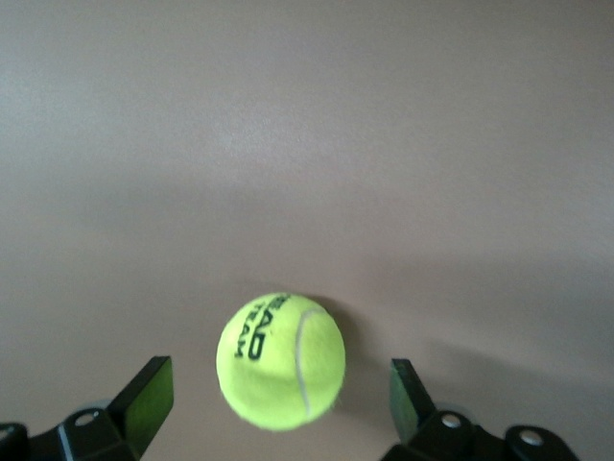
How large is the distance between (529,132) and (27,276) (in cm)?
34.4

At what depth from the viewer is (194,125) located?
0.230 metres

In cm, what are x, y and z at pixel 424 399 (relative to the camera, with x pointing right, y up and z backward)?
(3.7, -5.3, -11.7)

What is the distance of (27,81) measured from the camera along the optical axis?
0.864 feet

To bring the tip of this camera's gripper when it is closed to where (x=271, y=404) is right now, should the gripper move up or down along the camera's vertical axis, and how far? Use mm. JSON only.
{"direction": "down", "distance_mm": 20}

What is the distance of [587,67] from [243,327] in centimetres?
20.6

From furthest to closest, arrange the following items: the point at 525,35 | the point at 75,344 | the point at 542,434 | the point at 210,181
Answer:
the point at 75,344, the point at 210,181, the point at 525,35, the point at 542,434

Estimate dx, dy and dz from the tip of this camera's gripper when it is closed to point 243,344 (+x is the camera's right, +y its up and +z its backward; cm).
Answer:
(-2.1, 0.6, -1.4)

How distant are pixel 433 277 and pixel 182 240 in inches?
6.05

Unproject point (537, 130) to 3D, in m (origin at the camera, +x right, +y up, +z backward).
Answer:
(0.112, 0.050, -0.180)

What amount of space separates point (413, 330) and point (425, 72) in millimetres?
138

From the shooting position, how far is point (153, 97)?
0.236 m

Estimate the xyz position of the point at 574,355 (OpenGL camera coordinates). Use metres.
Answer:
(0.132, -0.062, -0.183)

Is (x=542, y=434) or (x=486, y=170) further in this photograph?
(x=486, y=170)

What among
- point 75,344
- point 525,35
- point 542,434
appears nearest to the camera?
point 542,434

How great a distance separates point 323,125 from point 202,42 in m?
0.093

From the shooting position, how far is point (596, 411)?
0.598 ft

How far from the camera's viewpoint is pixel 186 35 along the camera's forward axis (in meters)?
0.227

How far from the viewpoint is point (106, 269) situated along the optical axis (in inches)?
10.07

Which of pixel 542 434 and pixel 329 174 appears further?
pixel 329 174

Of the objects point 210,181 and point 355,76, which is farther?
point 210,181

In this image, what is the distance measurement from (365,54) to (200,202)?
130 mm

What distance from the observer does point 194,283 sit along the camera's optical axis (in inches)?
9.37

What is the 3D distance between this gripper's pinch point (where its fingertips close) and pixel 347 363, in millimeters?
63

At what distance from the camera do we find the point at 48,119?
0.261m

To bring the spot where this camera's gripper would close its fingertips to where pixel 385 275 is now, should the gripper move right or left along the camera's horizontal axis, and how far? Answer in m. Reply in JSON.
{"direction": "right", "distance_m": 0.053}

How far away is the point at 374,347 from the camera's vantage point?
21.0 cm
